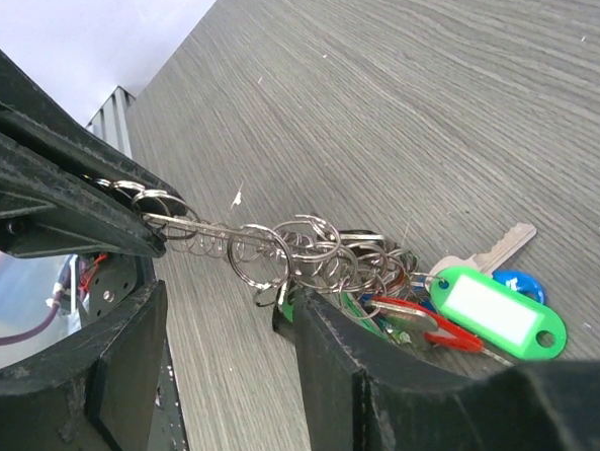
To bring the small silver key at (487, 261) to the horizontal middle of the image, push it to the left.
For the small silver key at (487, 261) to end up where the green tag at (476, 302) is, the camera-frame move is 1.4 cm left, 1.5 cm down and 1.7 cm back.
